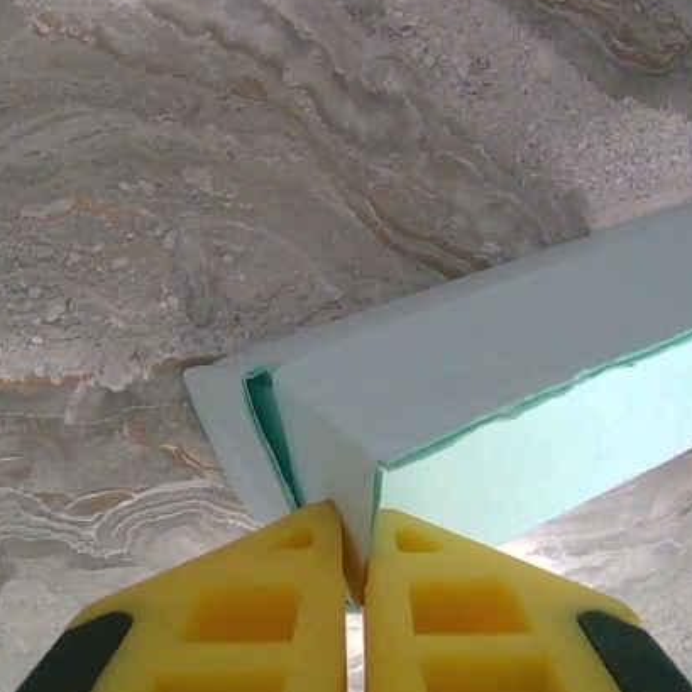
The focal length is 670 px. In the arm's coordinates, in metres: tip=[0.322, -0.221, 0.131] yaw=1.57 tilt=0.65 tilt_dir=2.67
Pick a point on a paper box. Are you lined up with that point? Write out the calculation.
Paper box: at (476, 406)
Spot straight below the gripper: (234, 465)
Offset right in the image ≈ 0.020 m
Offset up in the image ≈ 0.019 m
Image right, in the arm's axes = (cos(yaw), sin(yaw)) = (cos(1.57), sin(1.57)) = (0.001, 1.000)
Image up, in the arm's axes = (-sin(yaw), cos(yaw)) = (-1.000, 0.001)
Move = offset right × image right + offset up × image up = 0.020 × (0.001, 1.000) + 0.019 × (-1.000, 0.001) = (-0.019, 0.020) m
Target = tip + move = (0.322, -0.221) + (-0.019, 0.020) = (0.303, -0.201) m
Distance to move = √((-0.019)² + 0.020²) = 0.028 m
Lined up (within 0.02 m)? 0.028 ≥ 0.02, so no
